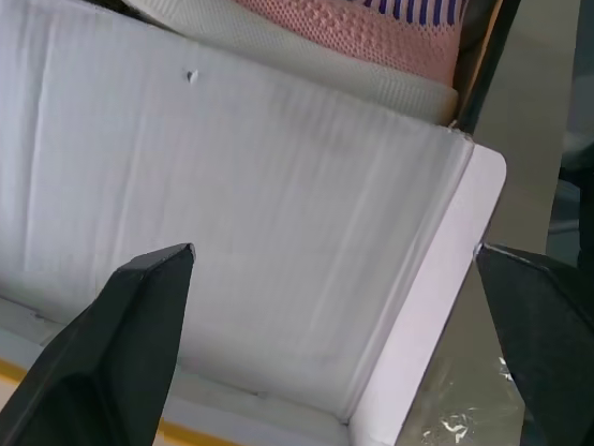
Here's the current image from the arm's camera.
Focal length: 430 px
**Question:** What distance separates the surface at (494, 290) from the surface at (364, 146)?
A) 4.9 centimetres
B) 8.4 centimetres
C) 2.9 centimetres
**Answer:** B) 8.4 centimetres

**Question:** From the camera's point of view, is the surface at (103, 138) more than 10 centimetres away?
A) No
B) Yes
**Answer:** B) Yes

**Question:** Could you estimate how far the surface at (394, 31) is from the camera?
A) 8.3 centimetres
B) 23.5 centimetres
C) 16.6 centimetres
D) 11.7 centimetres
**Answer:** C) 16.6 centimetres

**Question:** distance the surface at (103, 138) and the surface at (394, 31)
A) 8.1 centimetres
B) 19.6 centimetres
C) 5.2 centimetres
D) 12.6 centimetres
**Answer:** D) 12.6 centimetres

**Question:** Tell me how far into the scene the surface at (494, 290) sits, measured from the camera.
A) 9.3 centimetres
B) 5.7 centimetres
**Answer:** A) 9.3 centimetres

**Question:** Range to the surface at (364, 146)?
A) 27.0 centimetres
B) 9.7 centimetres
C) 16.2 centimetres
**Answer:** C) 16.2 centimetres

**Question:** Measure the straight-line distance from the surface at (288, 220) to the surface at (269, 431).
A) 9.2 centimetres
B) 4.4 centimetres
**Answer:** A) 9.2 centimetres

